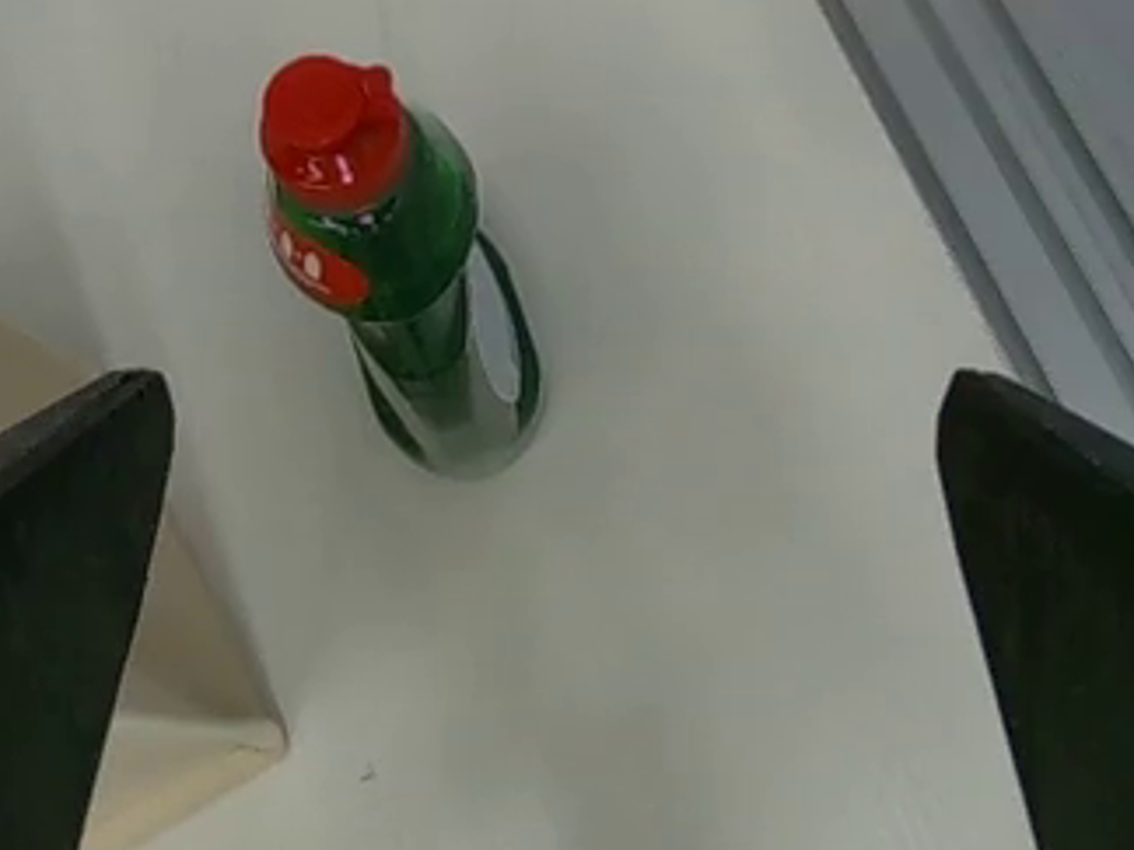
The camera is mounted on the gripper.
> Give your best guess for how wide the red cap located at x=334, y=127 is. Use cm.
~3.0 centimeters.
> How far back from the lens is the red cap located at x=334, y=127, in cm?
~27.3 centimeters.
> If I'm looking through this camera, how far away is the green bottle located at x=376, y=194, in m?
~0.286 meters.
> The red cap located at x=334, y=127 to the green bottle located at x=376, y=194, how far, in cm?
~1.9 centimeters.
